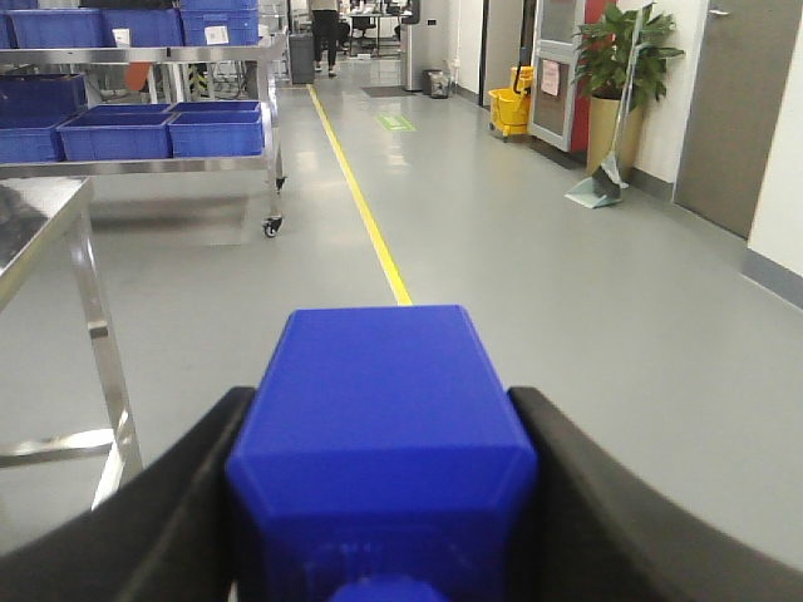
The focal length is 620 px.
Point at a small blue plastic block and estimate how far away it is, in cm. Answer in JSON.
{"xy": [383, 458], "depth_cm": 8.7}
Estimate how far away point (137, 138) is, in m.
2.81
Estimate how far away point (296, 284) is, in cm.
250.3
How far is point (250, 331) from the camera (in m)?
2.16
